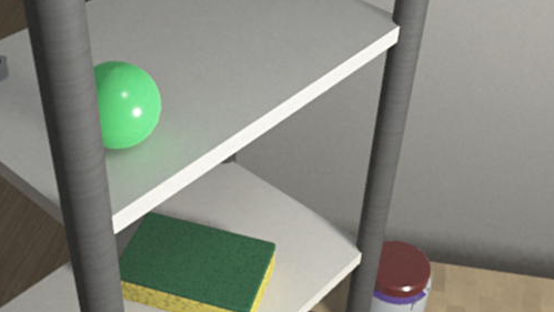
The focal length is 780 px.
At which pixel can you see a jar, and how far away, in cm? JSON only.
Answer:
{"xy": [398, 300], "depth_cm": 74.8}

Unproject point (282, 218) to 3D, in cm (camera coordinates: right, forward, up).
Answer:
(0.5, 64.9, -5.2)

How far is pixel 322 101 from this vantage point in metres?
1.131

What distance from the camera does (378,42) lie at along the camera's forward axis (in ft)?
1.558

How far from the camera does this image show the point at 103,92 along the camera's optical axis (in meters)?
0.357

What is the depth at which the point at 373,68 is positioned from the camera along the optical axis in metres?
1.081

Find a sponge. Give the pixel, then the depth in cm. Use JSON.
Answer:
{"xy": [197, 271], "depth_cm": 56.5}

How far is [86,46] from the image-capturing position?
0.276m

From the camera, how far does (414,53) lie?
500 millimetres

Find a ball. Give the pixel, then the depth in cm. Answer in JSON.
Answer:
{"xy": [126, 103], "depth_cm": 35.8}

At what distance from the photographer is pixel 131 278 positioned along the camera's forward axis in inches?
21.96

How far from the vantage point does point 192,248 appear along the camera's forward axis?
582 mm
